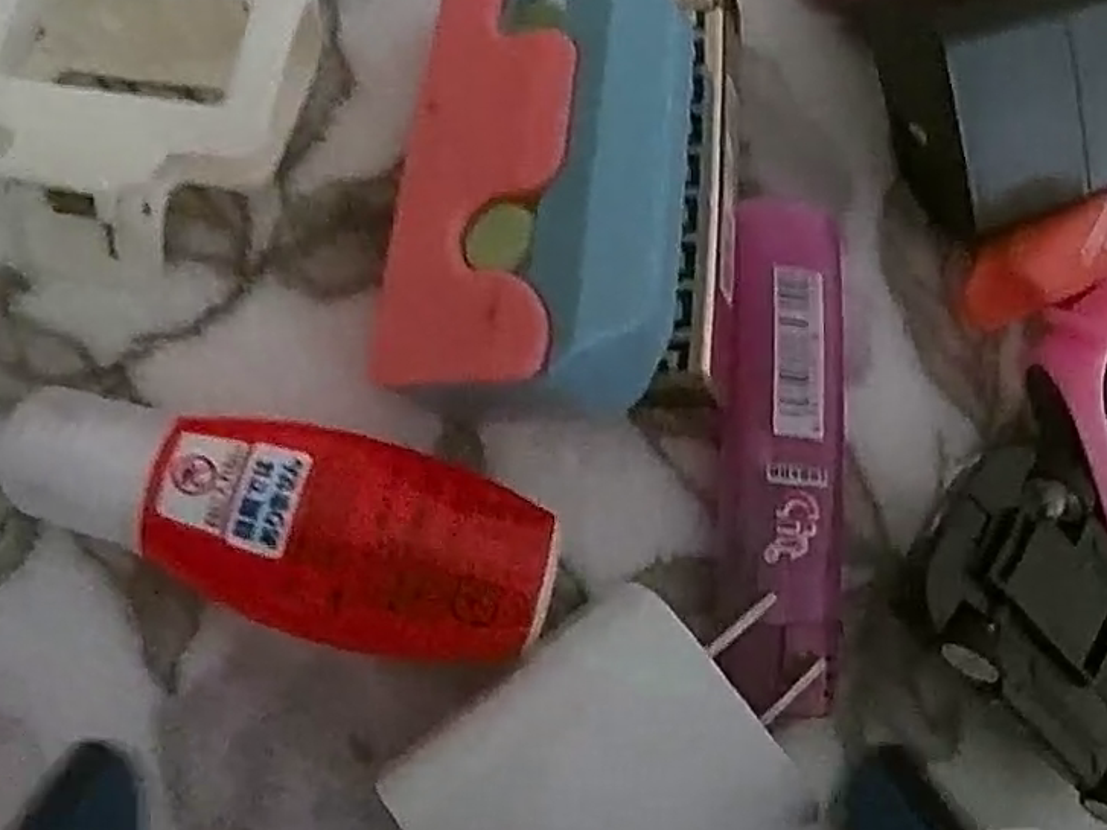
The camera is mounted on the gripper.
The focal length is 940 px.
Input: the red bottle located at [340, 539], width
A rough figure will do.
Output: My estimate is 1 inch.
